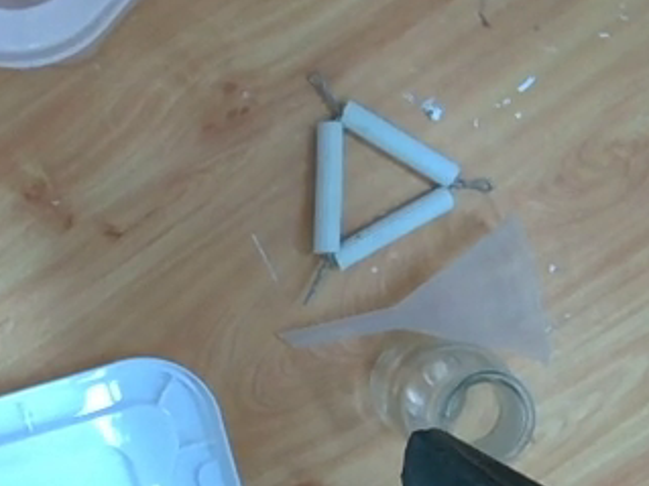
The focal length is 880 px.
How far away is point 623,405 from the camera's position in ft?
1.332

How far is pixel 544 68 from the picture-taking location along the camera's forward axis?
15.80 inches

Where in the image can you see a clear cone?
[475, 291]

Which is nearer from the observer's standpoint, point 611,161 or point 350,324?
point 350,324

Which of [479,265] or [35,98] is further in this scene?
[479,265]

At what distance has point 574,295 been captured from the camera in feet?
1.321

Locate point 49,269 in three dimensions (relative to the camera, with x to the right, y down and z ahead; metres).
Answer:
(-0.117, 0.011, 0.361)

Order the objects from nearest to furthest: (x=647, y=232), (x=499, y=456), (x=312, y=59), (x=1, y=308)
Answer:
1. (x=499, y=456)
2. (x=1, y=308)
3. (x=312, y=59)
4. (x=647, y=232)

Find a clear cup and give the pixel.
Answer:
[454, 397]

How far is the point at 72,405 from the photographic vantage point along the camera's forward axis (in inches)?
13.99

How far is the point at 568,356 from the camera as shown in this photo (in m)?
0.402

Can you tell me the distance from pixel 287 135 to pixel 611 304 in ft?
0.515

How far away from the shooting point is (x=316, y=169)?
38.2cm

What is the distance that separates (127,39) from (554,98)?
18.2cm

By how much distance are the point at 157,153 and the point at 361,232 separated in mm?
92

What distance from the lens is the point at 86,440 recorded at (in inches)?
14.09

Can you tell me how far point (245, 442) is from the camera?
1.233 feet

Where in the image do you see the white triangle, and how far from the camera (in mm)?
(328, 190), 371 mm

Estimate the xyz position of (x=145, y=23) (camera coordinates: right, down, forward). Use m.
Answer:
(-0.076, -0.092, 0.370)

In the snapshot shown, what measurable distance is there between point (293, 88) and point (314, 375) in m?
0.122
